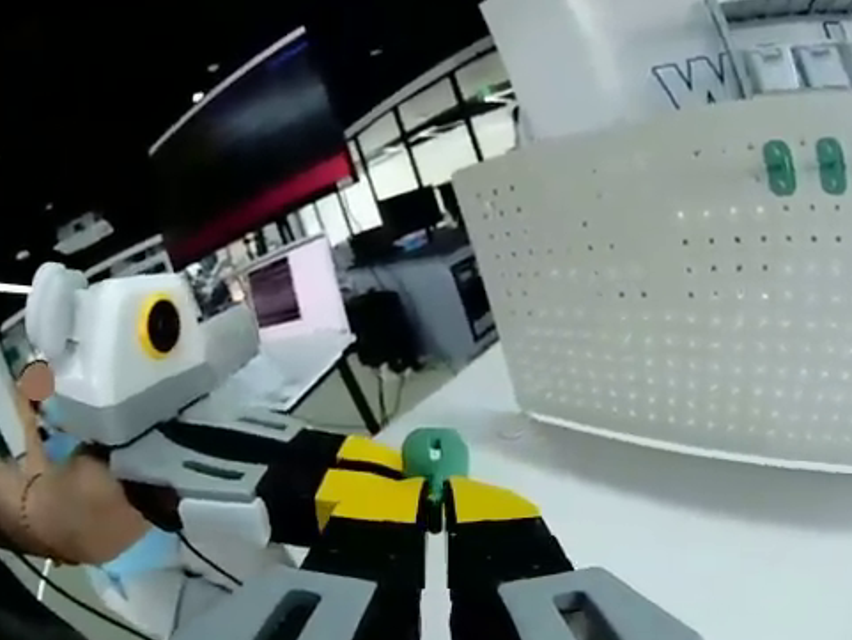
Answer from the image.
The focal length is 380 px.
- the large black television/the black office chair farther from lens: The black office chair.
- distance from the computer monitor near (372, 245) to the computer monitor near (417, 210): 49 centimetres.
